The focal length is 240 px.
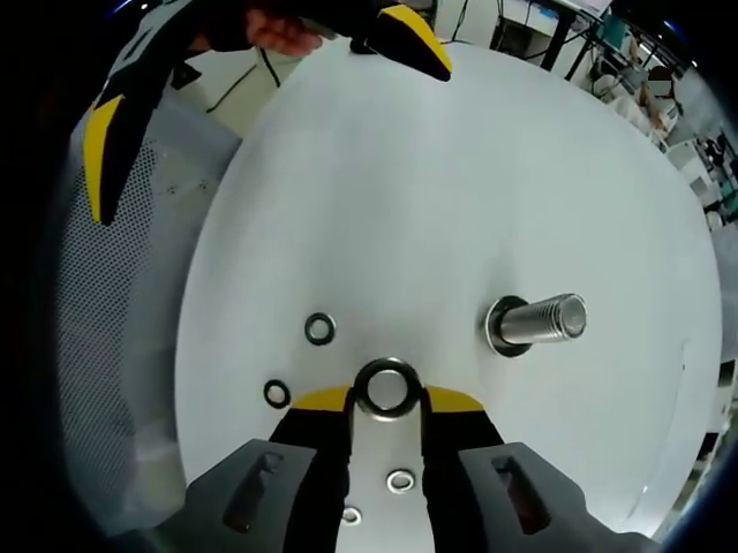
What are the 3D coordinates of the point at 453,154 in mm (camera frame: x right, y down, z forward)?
(59, -99, 166)

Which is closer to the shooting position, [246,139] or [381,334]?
[381,334]

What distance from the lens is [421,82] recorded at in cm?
19.5

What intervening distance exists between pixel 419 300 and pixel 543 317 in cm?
7.3

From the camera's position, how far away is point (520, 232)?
149 millimetres

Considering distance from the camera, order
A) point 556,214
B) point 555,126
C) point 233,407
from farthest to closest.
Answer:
1. point 555,126
2. point 556,214
3. point 233,407

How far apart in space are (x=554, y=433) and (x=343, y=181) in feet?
0.785

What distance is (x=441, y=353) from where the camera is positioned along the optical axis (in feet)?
0.437

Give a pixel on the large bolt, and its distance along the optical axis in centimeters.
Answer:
(536, 322), 8.6 centimeters

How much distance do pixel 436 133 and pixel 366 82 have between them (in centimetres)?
11.1

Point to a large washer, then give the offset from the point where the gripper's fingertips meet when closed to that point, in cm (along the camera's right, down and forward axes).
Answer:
(386,364), offset (0.1, -1.6, 0.4)

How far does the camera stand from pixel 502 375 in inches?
5.05

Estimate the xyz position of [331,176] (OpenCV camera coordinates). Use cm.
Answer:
(-3.4, -7.7, 16.5)

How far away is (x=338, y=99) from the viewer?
7.48 inches

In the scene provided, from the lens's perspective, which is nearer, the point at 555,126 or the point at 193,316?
the point at 193,316

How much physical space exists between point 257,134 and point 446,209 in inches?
7.52

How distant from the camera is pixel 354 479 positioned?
11.5cm

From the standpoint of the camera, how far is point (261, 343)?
138mm

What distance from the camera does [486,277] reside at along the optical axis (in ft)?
0.468
